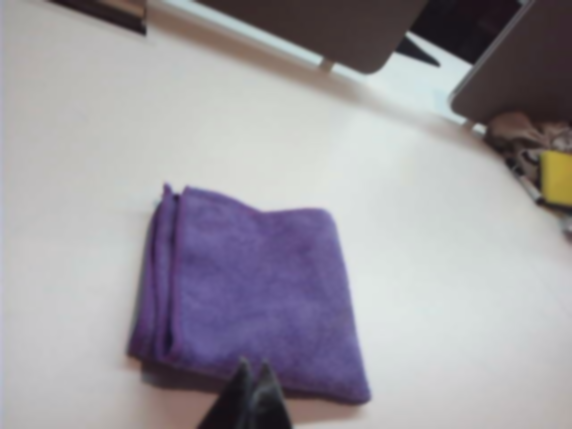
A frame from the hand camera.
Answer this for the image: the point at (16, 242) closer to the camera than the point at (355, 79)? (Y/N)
Y

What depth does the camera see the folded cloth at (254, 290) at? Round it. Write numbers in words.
twenty-seven centimetres

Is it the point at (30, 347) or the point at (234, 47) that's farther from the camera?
the point at (234, 47)

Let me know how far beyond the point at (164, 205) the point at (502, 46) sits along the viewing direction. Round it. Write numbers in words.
fifty centimetres

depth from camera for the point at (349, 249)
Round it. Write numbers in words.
thirty-nine centimetres

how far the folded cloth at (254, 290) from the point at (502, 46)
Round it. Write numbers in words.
seventy-seven centimetres

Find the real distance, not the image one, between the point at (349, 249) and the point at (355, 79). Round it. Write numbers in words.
forty-nine centimetres

